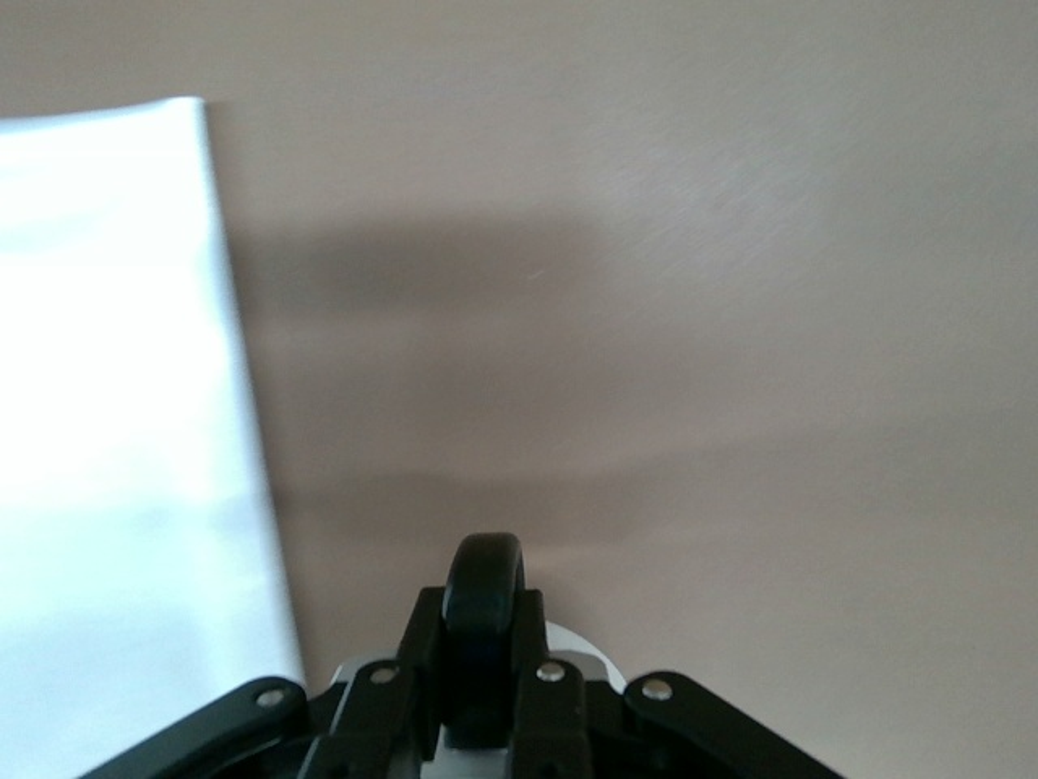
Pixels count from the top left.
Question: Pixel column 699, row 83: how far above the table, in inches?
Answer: It's 0.0 inches up.

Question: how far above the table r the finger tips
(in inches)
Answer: I'd estimate 2.9 inches.

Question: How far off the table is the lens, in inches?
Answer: It's 8.7 inches up.

